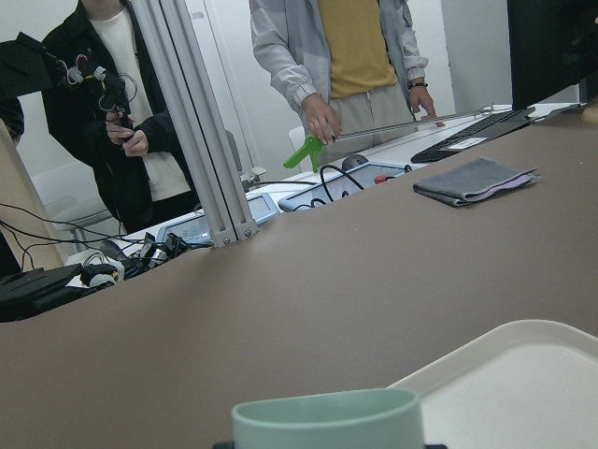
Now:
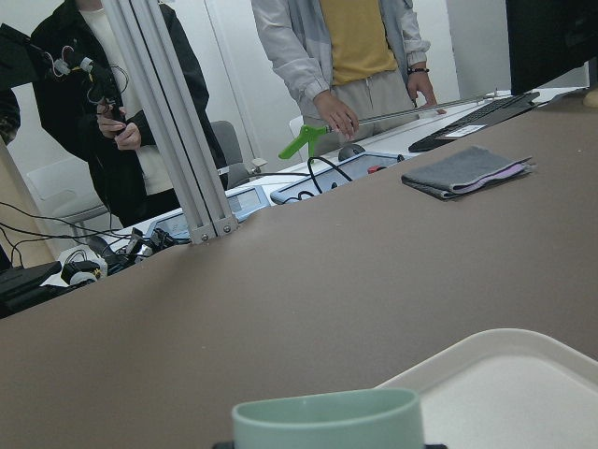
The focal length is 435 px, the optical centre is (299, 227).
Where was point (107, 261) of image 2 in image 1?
[124, 264]
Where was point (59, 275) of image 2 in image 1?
[79, 277]
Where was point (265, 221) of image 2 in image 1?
[283, 226]
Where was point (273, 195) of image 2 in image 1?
[281, 203]
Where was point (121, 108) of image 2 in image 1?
[129, 116]
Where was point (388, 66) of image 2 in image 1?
[388, 81]
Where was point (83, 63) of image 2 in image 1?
[96, 71]
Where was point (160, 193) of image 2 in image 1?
[165, 199]
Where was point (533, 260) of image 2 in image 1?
[546, 261]
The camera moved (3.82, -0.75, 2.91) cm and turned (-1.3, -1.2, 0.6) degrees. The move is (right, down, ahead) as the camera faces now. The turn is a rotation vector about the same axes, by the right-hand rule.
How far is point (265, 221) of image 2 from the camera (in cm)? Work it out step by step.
In image 1: (283, 226)
Lens distortion: small
With the camera's turn undone = (283, 226) rotated by (1.3, 1.2, -0.6) degrees = (292, 216)
Parallax in x = 292 - 265 = 27 px
Pixels from centre = 292 - 299 = -7 px
Depth = (focal length * move right - pixels from centre * move ahead) / parallax = (435 * 3.82 - (-7) * 2.91) / 27 = (1661.7 - (-20.37)) / 27 = 1682.07 / 27 = 62.3 cm
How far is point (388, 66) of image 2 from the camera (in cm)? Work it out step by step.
In image 1: (388, 81)
Lens distortion: small
With the camera's turn undone = (388, 81) rotated by (1.3, 1.2, -0.6) degrees = (397, 68)
Parallax in x = 397 - 388 = 9 px, too small to triangulate
Depth by eye ≈ 142.8 cm
